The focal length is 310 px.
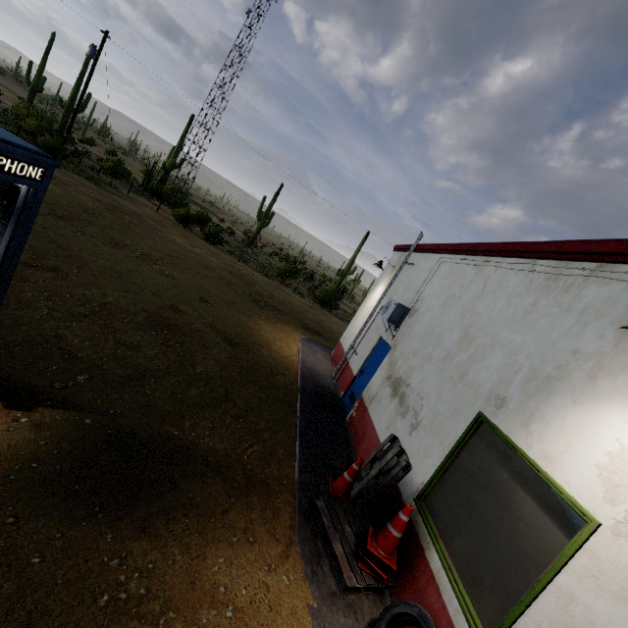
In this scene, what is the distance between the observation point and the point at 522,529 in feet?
9.97

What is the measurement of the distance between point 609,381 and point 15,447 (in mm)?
5888

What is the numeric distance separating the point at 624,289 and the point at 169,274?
11.6m

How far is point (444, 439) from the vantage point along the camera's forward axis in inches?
178

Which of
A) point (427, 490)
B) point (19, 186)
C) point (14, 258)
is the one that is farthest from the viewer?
point (427, 490)

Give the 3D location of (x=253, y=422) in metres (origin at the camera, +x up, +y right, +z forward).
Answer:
(-2.01, -1.12, 5.82)

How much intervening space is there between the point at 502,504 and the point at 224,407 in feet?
14.4

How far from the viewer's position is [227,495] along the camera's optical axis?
4004mm

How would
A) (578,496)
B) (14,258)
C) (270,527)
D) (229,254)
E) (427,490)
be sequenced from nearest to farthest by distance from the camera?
(578,496) → (14,258) → (270,527) → (427,490) → (229,254)

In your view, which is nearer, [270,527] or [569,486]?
[569,486]

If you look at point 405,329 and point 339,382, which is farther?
point 339,382

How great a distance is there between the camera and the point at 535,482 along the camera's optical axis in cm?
315

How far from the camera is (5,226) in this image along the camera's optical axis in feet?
9.82

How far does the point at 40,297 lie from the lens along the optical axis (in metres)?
5.74

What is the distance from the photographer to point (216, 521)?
358 cm

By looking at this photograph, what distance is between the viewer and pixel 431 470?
4.45 meters

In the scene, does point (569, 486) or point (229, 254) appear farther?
point (229, 254)

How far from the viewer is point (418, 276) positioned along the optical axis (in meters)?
8.52

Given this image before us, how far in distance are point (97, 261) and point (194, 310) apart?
290 centimetres

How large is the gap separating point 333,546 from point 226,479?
163 centimetres

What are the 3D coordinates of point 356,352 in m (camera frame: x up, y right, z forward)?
(-1.22, 1.34, 9.88)

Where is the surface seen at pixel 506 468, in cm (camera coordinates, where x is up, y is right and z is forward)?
(-172, 215, 350)

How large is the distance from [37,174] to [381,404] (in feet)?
21.1
